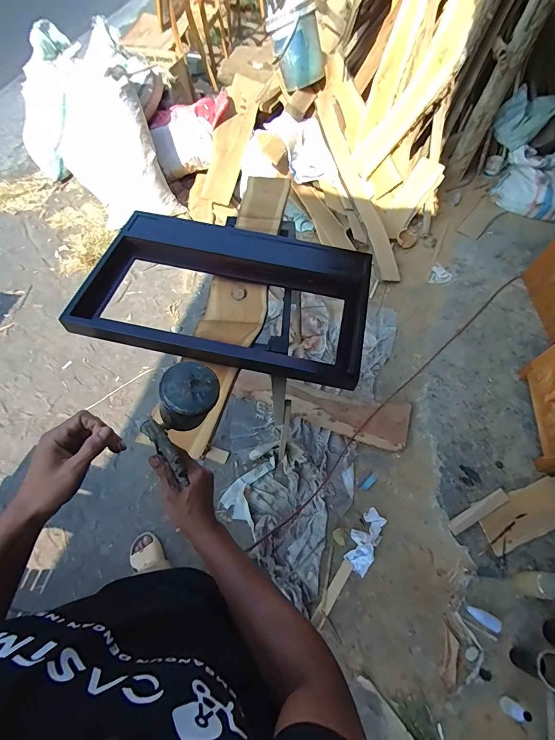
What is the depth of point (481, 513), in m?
1.342
